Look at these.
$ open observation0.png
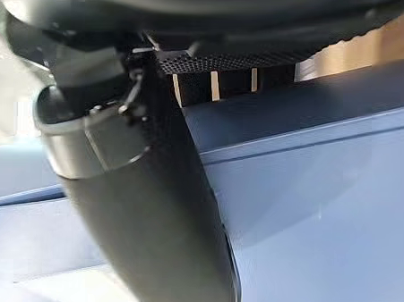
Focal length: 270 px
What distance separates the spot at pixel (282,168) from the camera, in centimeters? 8.9
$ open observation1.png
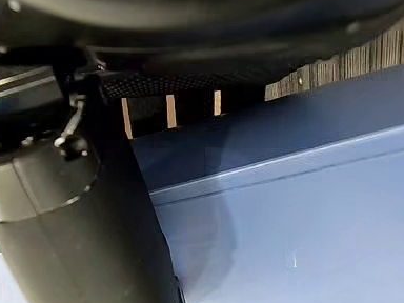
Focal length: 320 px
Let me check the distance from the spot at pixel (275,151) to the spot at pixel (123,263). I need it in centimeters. 5.5
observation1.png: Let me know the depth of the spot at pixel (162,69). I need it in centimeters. 6.3
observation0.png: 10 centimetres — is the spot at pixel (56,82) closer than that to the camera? Yes
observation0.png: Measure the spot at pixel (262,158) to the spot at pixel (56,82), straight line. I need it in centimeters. 6.0
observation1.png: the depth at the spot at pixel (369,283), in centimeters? 11.5
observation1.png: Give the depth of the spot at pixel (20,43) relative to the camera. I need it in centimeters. 5.3
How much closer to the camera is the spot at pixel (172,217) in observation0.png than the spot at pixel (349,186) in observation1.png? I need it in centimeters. 3.1
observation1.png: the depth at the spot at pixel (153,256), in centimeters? 6.9
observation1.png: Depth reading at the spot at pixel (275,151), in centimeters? 9.6
